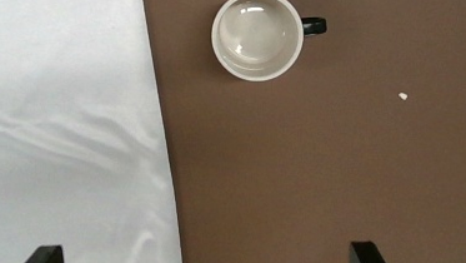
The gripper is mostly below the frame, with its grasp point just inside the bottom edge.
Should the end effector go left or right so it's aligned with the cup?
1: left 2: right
2
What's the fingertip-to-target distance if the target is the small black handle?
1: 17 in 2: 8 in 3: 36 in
1
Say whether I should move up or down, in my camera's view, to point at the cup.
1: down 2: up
2
